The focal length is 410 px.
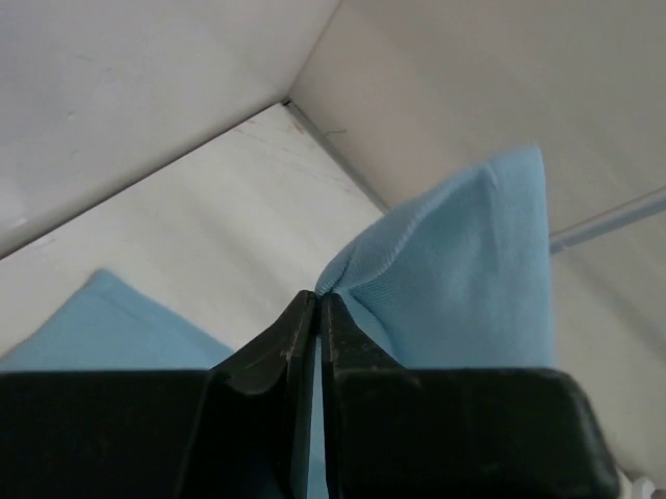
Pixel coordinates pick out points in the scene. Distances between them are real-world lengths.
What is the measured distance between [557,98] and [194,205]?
0.521 meters

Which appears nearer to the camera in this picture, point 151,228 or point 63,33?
point 63,33

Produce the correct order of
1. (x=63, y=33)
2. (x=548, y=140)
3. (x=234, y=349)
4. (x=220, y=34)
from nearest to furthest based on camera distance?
1. (x=63, y=33)
2. (x=220, y=34)
3. (x=234, y=349)
4. (x=548, y=140)

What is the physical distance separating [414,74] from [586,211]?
1.114 feet

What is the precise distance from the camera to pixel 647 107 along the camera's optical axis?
0.508m

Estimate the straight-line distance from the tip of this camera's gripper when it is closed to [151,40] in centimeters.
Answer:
32.2

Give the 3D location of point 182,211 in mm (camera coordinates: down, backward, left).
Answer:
(-59, -548, 207)

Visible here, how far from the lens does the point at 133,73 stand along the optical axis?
0.365 metres

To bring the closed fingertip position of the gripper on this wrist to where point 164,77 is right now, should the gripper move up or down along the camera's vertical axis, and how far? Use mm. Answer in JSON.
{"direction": "up", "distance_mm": 196}

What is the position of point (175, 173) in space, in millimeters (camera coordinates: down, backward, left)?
(-115, -565, 224)

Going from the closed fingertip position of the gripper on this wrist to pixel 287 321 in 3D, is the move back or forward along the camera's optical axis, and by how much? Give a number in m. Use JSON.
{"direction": "back", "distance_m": 0.039}

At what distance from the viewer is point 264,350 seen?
90 mm

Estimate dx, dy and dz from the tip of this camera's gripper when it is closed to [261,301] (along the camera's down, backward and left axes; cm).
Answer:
(4.7, -40.8, 9.6)

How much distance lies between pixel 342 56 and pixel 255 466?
0.715m

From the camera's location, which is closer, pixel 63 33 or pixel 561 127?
pixel 63 33

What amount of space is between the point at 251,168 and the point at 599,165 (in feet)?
1.687

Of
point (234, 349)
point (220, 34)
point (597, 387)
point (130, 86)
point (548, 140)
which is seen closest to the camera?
point (130, 86)

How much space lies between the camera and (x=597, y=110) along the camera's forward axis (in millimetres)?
538

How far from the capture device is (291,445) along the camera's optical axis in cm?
7.7

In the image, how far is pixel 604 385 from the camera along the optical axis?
31.14 inches

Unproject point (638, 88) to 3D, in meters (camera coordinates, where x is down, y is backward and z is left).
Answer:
(-0.208, -0.502, -0.377)

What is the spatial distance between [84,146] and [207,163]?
216 mm

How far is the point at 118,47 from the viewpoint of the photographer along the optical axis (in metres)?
0.324

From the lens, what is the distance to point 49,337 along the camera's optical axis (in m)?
0.412

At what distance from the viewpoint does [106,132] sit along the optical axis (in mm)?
403

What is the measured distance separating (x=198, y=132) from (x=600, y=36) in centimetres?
53.6

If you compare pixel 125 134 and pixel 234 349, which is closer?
pixel 125 134
